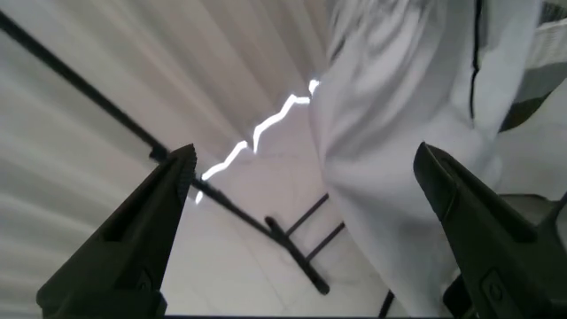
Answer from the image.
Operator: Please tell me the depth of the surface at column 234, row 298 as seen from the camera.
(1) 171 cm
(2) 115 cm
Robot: (2) 115 cm
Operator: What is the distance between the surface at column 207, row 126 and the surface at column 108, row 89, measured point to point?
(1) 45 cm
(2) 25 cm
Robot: (1) 45 cm
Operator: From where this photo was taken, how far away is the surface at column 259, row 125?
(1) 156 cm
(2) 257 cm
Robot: (1) 156 cm
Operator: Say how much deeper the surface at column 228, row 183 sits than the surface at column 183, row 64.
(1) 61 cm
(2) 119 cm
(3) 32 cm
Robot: (3) 32 cm
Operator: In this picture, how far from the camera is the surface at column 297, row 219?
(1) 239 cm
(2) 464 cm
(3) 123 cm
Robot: (3) 123 cm
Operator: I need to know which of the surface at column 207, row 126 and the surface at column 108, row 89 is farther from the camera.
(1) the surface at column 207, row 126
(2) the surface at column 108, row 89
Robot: (1) the surface at column 207, row 126
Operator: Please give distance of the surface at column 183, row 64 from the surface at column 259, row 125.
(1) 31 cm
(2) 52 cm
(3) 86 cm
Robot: (2) 52 cm
